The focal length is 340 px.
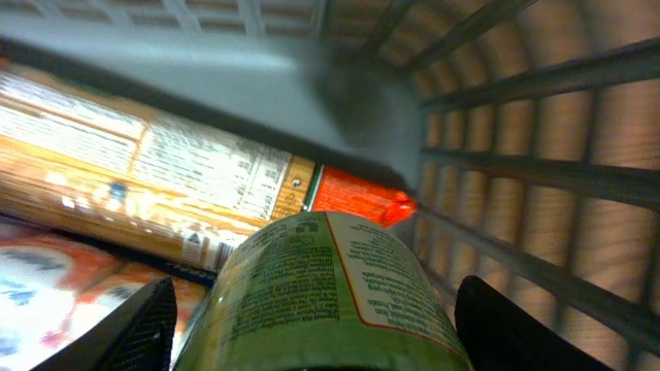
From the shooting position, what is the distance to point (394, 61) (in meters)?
0.191

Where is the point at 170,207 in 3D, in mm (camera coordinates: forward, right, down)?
(194, -91, 14)

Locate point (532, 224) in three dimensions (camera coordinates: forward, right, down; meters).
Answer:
(0.125, 0.078, 0.015)

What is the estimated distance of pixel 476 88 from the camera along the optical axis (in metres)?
0.153

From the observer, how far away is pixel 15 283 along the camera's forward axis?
6.26 inches

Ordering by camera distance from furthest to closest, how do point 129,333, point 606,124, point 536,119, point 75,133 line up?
point 75,133 > point 536,119 > point 606,124 > point 129,333

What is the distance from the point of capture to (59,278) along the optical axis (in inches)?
6.56

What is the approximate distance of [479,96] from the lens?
0.153 m

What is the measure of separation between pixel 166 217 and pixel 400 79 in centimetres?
16.1

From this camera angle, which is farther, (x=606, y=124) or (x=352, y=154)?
(x=352, y=154)

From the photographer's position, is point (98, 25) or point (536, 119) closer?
point (536, 119)

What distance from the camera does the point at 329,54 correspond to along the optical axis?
203 mm

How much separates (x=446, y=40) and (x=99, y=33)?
0.199 m

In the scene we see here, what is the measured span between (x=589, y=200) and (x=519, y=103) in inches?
1.82

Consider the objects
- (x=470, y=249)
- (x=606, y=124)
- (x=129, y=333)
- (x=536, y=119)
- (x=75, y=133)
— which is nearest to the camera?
(x=129, y=333)

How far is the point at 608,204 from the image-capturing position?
0.326 feet

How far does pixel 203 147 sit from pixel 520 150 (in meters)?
0.162

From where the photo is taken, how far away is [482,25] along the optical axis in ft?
0.432

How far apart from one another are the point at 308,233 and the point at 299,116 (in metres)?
0.140

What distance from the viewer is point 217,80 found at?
210 mm

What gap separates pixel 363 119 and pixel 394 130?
21 mm

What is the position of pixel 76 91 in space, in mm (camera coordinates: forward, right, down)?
(190, -143, -53)

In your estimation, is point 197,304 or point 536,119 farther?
point 197,304
